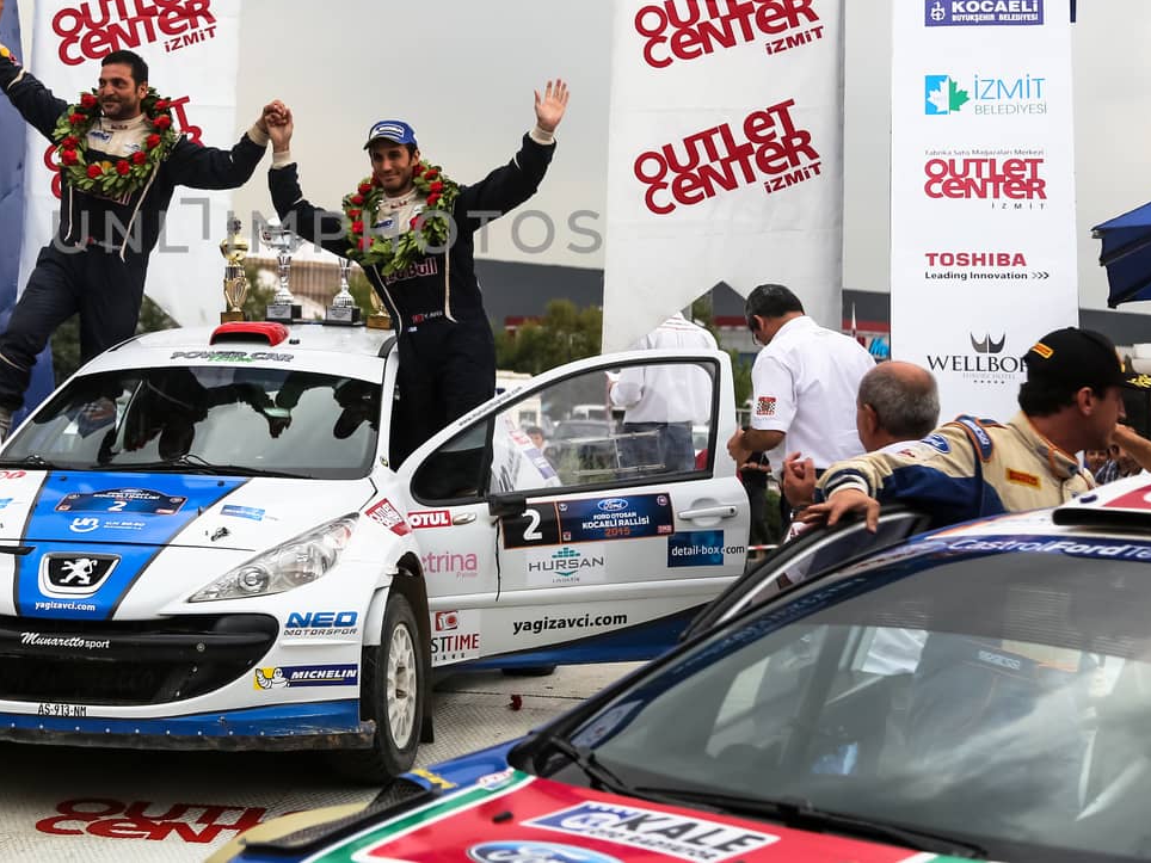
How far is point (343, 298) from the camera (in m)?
8.680
